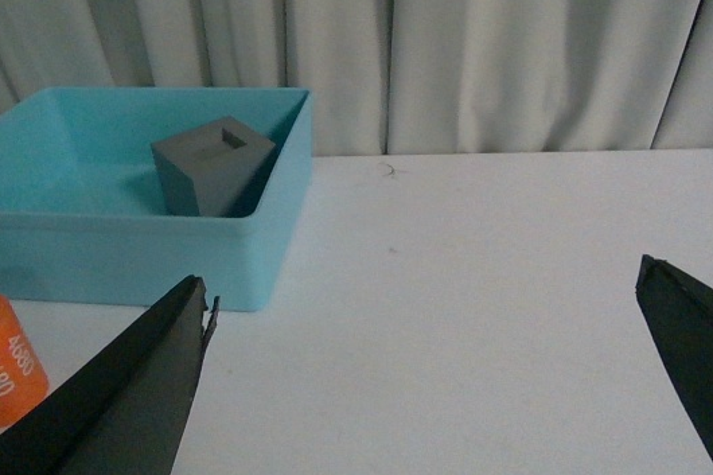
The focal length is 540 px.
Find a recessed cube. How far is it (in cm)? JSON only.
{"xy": [209, 166], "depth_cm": 48.3}
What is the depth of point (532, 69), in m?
0.598
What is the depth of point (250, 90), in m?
0.580
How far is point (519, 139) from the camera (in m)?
0.657
